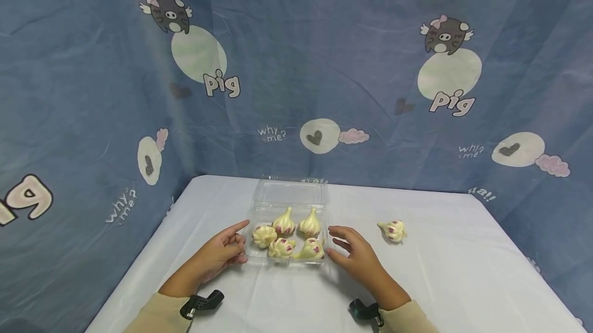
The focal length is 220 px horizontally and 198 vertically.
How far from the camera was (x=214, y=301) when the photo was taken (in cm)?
43.4

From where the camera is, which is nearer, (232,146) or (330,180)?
(232,146)

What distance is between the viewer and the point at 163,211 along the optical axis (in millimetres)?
622

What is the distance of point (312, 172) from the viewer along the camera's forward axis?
0.766 m

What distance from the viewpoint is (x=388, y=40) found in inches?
20.10

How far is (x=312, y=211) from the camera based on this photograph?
1.971ft

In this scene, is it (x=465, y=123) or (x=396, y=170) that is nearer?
(x=465, y=123)

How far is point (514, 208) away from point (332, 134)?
0.638m

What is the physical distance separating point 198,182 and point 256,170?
7.55 inches

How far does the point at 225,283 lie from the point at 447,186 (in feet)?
2.530

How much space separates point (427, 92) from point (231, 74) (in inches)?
20.05

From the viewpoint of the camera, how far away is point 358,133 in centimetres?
67.9

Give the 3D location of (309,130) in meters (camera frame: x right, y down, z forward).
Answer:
(0.017, -0.117, 0.663)

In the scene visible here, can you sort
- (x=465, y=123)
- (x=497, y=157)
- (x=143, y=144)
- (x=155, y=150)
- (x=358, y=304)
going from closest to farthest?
(x=358, y=304), (x=143, y=144), (x=155, y=150), (x=465, y=123), (x=497, y=157)

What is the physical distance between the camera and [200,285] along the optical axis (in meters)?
0.462

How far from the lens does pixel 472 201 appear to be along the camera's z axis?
0.759m

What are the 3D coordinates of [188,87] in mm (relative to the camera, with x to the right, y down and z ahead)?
(-313, -235, 604)

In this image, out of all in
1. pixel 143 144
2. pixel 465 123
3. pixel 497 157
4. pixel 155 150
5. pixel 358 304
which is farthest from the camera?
pixel 497 157

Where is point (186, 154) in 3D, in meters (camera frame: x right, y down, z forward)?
(-0.382, -0.044, 0.729)

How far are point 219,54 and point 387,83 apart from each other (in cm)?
42.3

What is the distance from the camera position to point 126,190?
43.5cm

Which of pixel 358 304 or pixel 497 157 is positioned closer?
pixel 358 304

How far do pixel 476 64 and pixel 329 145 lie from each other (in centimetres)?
40.9
